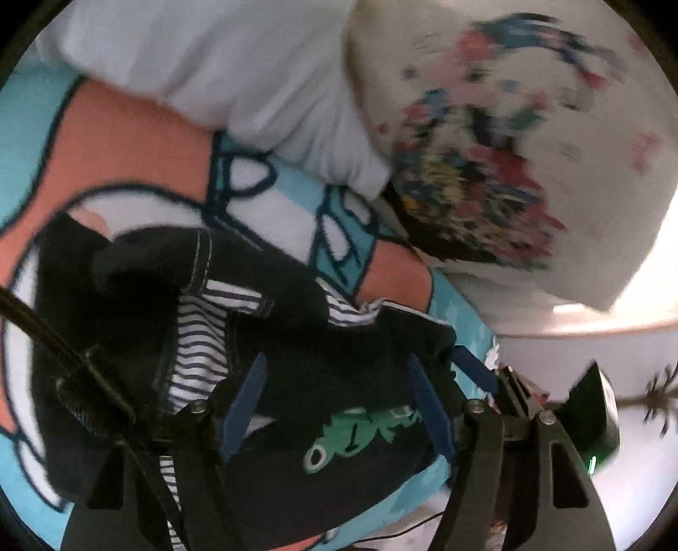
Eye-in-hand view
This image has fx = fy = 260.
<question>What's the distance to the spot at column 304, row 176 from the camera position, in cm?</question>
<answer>19.7 centimetres</answer>
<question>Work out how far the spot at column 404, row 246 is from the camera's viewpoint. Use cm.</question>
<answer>29.1 centimetres</answer>
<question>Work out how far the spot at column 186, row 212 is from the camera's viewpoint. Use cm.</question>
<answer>13.5 centimetres</answer>
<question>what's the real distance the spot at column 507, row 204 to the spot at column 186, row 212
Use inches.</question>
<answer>7.6 inches</answer>
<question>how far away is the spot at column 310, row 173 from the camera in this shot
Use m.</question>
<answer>0.195 metres</answer>
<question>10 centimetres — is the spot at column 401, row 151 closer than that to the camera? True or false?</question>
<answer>False</answer>
